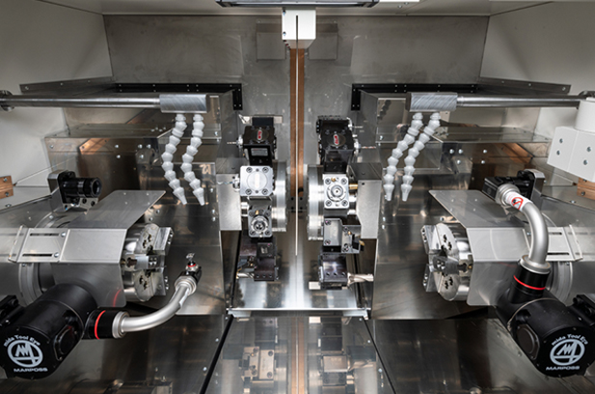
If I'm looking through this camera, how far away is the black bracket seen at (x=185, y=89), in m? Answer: 1.35 meters
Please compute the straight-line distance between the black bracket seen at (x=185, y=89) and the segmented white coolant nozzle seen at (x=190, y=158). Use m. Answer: 0.46 meters
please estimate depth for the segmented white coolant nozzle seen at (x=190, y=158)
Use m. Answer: 0.97 meters
